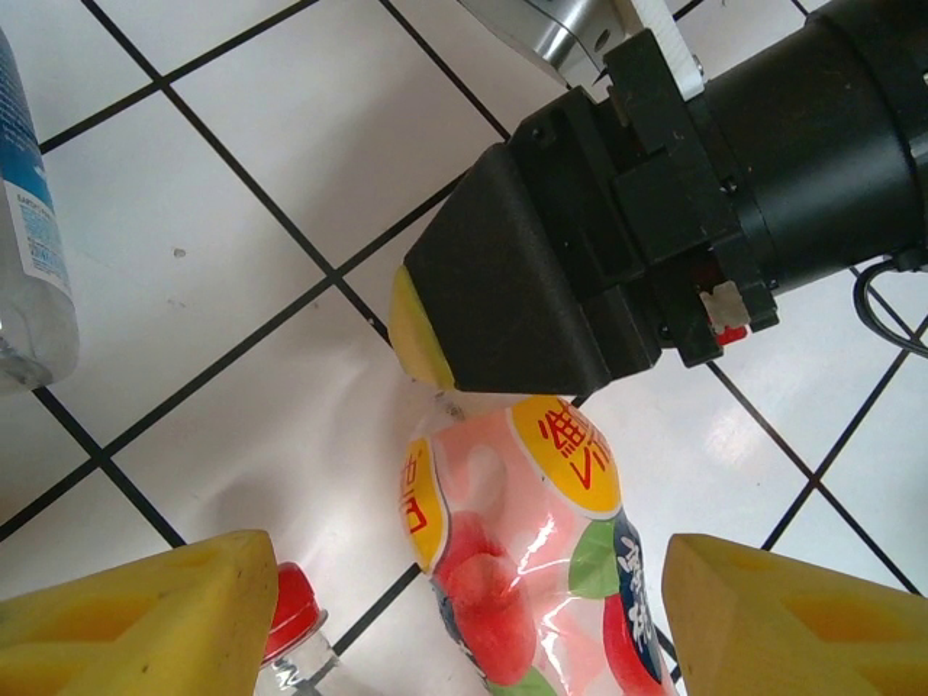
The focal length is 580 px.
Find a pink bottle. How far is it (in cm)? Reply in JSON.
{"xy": [522, 567], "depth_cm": 14.9}
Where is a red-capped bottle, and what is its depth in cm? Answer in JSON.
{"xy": [292, 616], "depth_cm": 15.4}
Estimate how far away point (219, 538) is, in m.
0.087
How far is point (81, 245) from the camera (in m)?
0.199
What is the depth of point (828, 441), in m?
0.257
